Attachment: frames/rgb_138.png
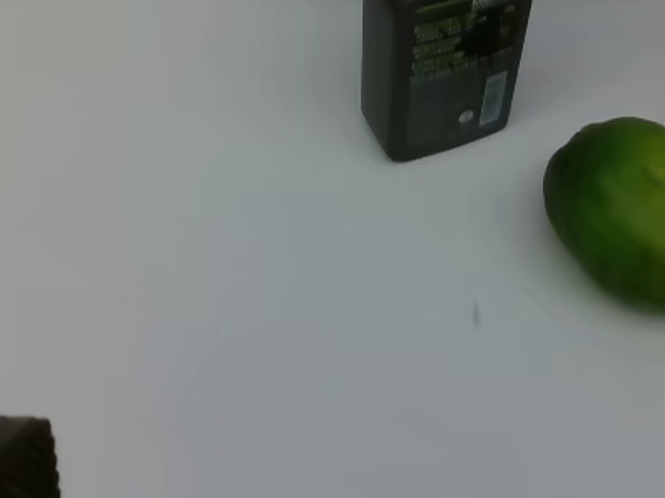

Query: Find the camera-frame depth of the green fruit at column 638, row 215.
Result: 32.8 cm
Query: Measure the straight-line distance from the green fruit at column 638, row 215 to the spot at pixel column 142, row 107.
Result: 20.6 cm
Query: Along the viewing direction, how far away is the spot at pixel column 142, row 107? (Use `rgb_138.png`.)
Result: 42.2 cm
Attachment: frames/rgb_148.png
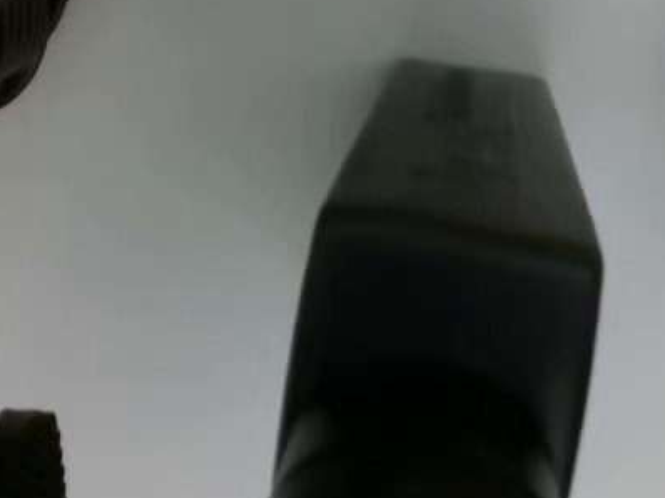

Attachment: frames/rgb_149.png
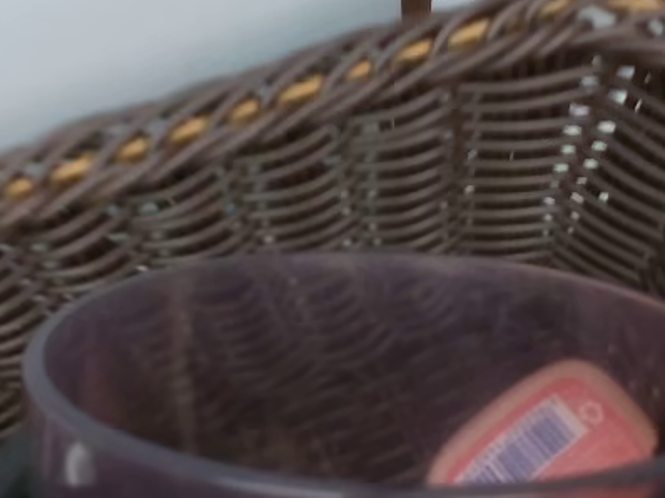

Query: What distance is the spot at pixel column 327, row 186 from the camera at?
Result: 24.4 cm
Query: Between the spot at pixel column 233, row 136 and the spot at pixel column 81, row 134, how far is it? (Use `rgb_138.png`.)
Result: 6.2 cm
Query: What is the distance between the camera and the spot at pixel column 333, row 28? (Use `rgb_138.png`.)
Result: 44.9 cm
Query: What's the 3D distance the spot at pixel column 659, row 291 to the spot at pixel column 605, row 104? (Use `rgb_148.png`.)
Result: 3.6 cm
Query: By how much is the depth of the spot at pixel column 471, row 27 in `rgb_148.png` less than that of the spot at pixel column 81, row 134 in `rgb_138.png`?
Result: 25.6 cm
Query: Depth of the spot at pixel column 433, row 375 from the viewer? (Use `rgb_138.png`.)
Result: 34.5 cm
